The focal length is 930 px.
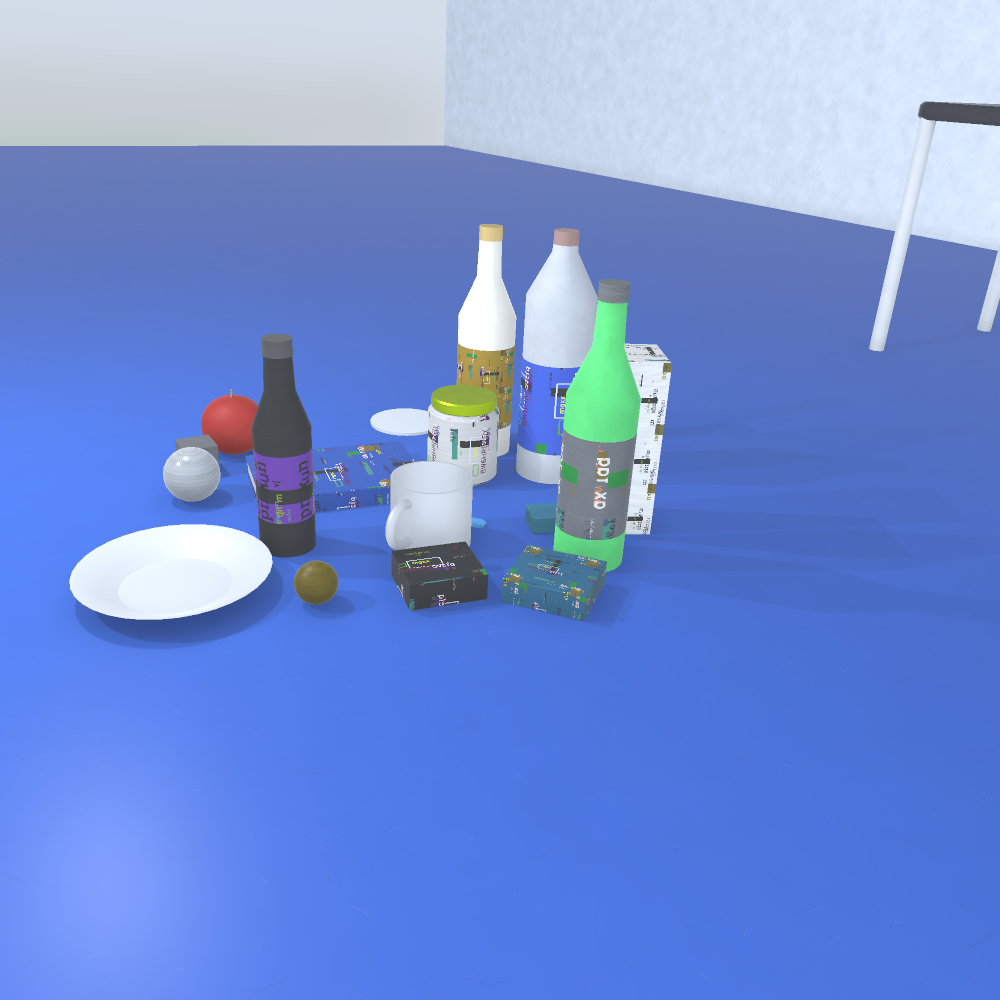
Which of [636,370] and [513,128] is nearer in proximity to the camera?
[636,370]

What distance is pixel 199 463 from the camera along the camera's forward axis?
1067 mm

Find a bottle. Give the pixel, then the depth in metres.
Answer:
(599, 439), 0.923 metres

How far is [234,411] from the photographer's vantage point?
118.9cm

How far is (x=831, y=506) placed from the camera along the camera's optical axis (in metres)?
1.172

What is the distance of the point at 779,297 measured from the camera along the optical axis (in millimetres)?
2270

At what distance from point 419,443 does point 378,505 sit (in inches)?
8.15

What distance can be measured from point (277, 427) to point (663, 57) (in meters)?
3.871

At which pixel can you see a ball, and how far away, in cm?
[316,582], 88.1 cm

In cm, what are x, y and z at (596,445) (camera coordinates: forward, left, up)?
(92.6, -9.6, 5.4)

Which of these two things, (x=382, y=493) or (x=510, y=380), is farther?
(x=510, y=380)

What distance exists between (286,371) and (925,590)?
0.706 meters

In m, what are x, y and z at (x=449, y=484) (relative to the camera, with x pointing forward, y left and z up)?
(1.049, 0.057, 0.018)

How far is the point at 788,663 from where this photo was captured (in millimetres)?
853

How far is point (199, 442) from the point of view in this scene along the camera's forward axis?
1.155m

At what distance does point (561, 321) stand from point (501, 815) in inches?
24.60

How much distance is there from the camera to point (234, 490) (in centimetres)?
113.1

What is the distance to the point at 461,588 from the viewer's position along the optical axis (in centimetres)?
91.3

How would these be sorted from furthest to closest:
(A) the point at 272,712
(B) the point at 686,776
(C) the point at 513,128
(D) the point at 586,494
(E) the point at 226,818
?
(C) the point at 513,128 > (D) the point at 586,494 > (A) the point at 272,712 > (B) the point at 686,776 > (E) the point at 226,818
